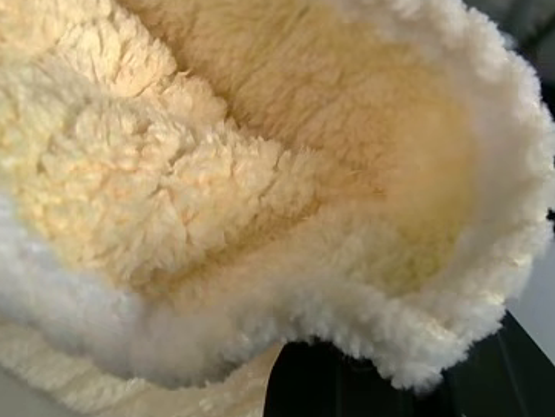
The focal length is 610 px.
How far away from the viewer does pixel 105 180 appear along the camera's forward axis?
0.266 feet

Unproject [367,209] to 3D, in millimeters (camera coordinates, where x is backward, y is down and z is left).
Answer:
(-81, 0, -12)

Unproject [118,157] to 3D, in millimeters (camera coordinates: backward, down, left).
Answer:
(-84, -7, 22)

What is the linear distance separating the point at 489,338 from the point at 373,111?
0.035 meters

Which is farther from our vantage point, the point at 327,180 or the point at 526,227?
the point at 327,180

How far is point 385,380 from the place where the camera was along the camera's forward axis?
62 millimetres

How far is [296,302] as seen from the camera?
0.064 meters

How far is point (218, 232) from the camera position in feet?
0.275

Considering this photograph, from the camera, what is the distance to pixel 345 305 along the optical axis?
0.203ft

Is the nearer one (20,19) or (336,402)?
(336,402)

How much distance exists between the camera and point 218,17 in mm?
92

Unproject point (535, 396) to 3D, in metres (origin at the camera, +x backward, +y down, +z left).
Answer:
(-0.061, 0.020, -0.027)

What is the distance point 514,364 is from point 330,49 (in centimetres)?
4.8

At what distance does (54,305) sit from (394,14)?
0.050m

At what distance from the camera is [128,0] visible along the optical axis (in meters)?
0.095

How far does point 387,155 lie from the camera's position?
83mm

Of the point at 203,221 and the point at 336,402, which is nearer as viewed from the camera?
the point at 336,402

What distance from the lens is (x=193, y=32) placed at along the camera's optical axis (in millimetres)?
94

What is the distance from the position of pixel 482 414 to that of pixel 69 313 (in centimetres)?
4.4
